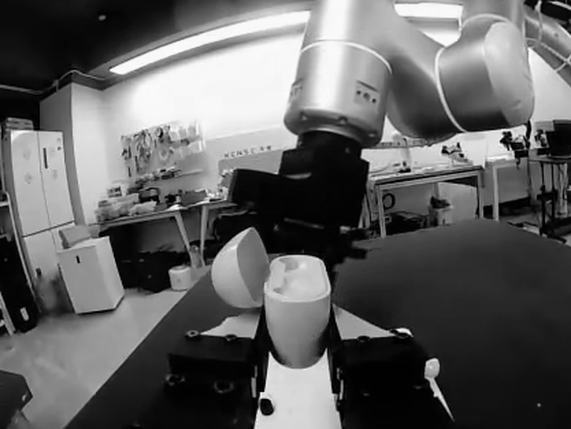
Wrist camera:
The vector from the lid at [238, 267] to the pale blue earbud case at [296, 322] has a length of 2.9 cm.
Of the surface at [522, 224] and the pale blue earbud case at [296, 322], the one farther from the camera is the surface at [522, 224].
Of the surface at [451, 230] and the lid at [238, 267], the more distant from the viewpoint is the surface at [451, 230].
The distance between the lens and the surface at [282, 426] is 17.9 cm.
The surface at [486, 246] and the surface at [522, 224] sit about 308.9 cm from each other.
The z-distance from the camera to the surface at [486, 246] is 44.3 cm.
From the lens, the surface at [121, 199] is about 295.9 cm away.
